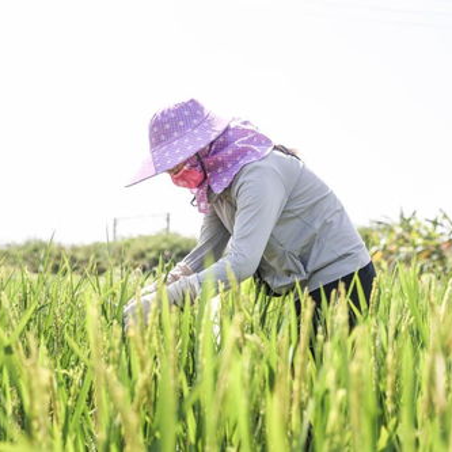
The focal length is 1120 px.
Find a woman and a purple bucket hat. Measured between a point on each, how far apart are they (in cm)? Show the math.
Woman: at (249, 211), depth ≈ 330.6 cm
Purple bucket hat: at (178, 136), depth ≈ 344.6 cm
Offset in the image plane ≈ 31.8 cm
Depth offset = 344.6 - 330.6 = 14.0 cm
Distance = sqrt(offset in the image plane^2 + depth offset^2) = sqrt(31.8^2 + 14.0^2) = 34.7 cm
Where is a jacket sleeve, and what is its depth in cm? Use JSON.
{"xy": [246, 232], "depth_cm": 327.5}
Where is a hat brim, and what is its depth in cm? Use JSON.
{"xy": [183, 155], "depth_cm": 339.7}
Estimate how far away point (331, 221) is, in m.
3.680
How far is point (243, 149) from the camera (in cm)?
344.2
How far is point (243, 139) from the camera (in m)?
3.488
